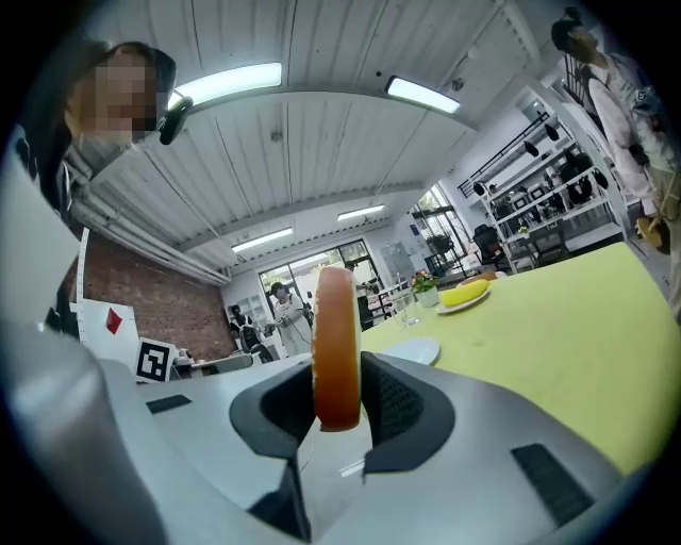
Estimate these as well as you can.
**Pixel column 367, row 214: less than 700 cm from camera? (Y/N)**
Y

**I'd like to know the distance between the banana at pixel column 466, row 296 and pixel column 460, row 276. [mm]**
3938 mm

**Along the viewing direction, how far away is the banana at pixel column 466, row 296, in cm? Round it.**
42 cm

